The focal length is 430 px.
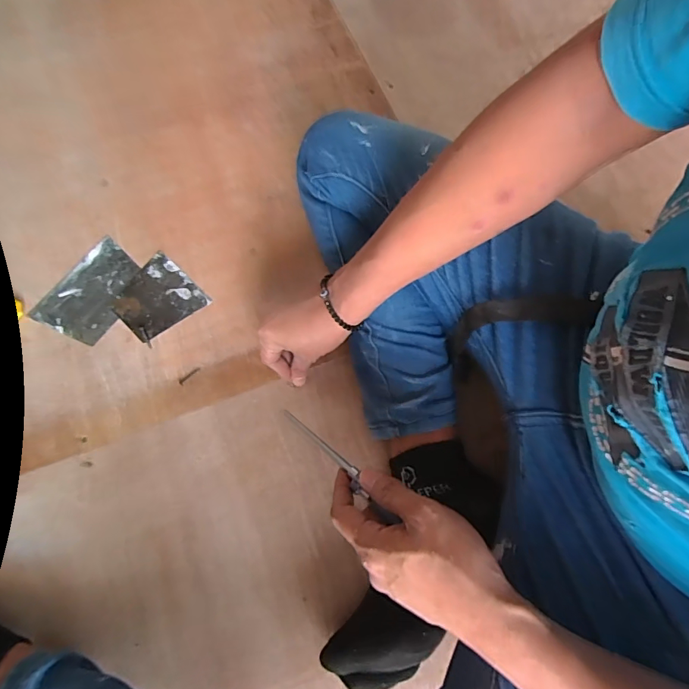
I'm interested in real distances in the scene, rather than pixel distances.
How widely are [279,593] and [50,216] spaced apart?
1.880 feet

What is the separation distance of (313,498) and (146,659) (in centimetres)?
21.9

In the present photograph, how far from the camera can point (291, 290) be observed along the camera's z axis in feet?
1.892

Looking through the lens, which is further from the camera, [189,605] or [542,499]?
[189,605]

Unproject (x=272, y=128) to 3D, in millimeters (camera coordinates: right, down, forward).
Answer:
(-108, -324, 650)

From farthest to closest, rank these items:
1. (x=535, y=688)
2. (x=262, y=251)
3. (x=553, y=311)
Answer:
(x=262, y=251), (x=553, y=311), (x=535, y=688)

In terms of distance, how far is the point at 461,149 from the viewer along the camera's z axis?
31.8 cm

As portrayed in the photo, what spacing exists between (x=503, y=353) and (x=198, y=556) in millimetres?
377

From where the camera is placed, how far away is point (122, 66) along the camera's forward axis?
697 mm

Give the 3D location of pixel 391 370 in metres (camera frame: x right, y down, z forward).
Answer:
(0.051, 0.028, 0.464)

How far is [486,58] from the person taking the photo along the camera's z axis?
27.53 inches

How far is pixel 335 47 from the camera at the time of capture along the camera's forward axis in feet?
2.342

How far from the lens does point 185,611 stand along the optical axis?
44.0 centimetres

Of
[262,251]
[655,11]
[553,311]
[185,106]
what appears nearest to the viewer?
[655,11]

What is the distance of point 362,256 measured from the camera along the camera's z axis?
39.9 centimetres

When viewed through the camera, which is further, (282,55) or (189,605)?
(282,55)

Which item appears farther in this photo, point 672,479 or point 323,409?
point 323,409

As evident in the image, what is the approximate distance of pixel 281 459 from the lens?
496 mm

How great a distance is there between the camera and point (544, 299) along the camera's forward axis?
37.3 cm

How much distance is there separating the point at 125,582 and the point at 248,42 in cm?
78.6

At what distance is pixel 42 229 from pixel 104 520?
40.0cm

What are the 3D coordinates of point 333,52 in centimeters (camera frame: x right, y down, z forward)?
(-1.8, -48.0, 70.9)

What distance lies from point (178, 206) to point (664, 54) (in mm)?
555
